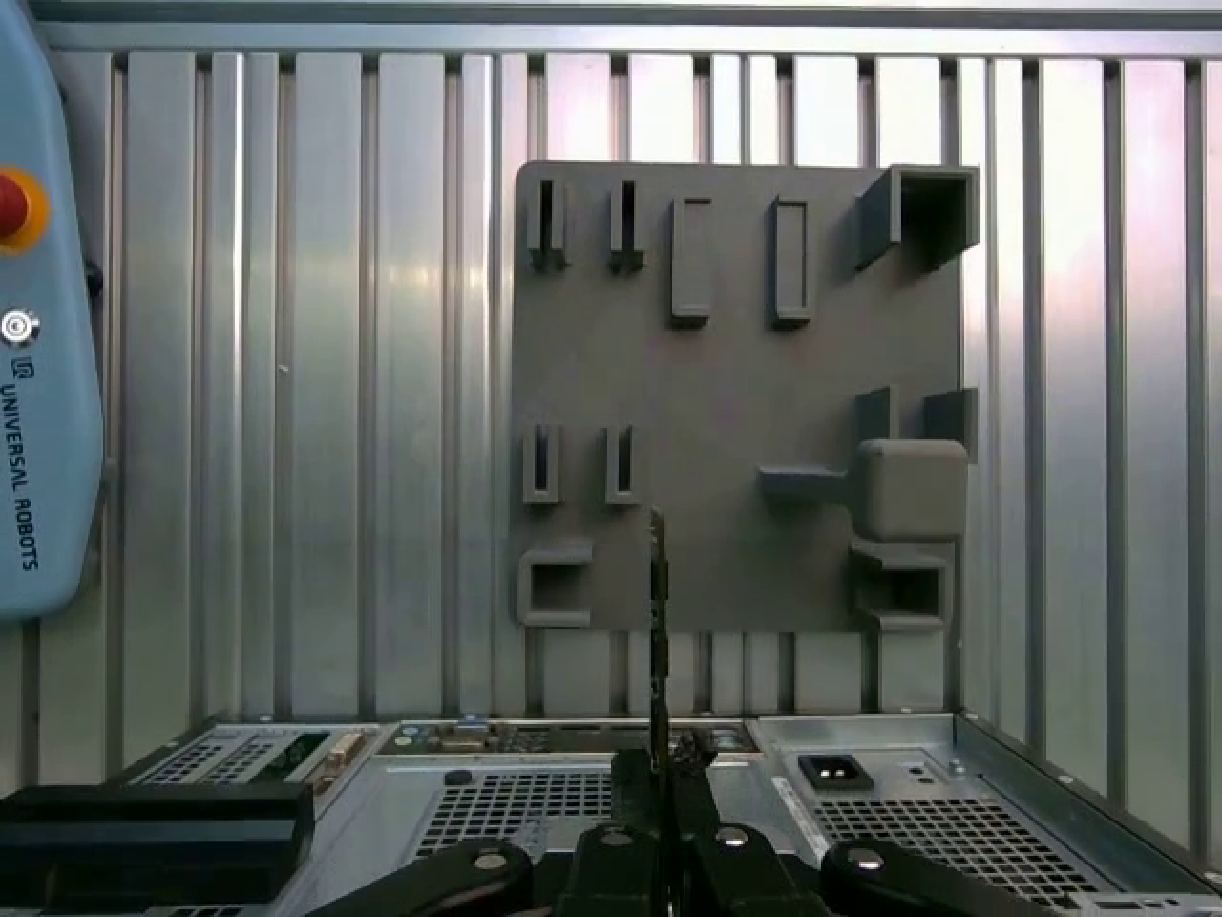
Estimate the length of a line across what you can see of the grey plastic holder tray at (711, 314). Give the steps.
Physical size ≈ 19.9 cm
Opposite edges: (512, 396), (974, 400)
Size in pixels = sqrt((974 - 512)^2 + (400 - 396)^2) = 462 px
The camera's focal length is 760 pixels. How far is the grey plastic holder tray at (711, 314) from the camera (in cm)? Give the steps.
Distance from the camera = focal length * physical size / size in pixels = 760 * 19.9 / 462 = 32.7 cm
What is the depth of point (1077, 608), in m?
0.357
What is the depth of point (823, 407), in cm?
34.9
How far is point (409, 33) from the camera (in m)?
0.355
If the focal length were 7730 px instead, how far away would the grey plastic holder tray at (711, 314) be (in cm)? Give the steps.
Distance from the camera = focal length * physical size / size in pixels = 7730 * 19.9 / 462 = 333.0 cm
